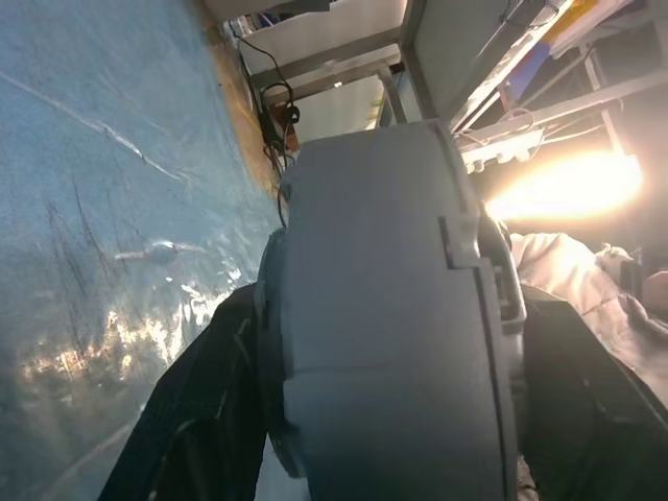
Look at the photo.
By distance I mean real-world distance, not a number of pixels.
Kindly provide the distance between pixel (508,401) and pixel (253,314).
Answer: That's roughly 0.047 meters.
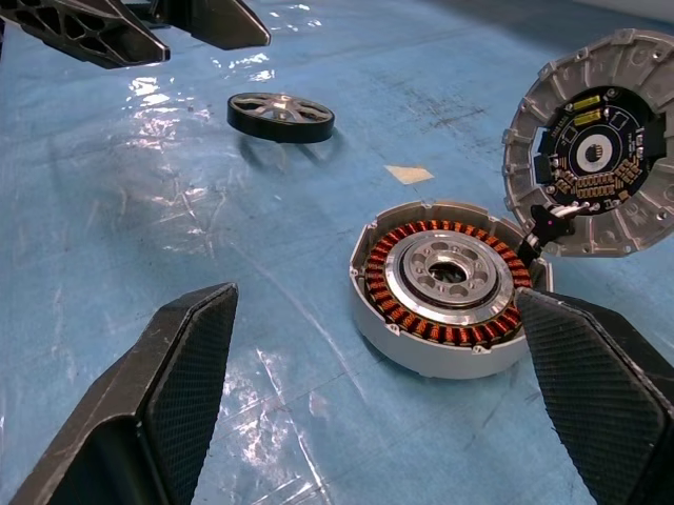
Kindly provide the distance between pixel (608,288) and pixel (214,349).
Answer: That's roughly 0.218 meters.
